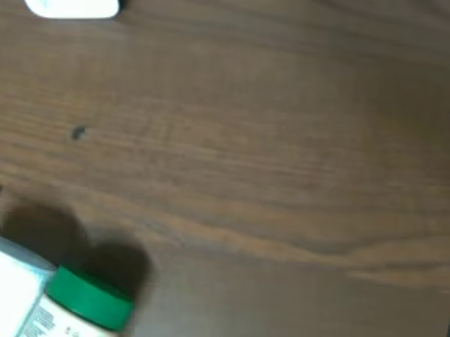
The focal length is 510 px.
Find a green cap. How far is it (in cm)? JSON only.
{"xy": [88, 298], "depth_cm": 37.2}
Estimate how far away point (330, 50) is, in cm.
47.1
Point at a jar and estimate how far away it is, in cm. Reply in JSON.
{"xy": [68, 334], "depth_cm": 36.5}
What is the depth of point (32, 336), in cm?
37.0
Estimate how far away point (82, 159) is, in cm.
46.6
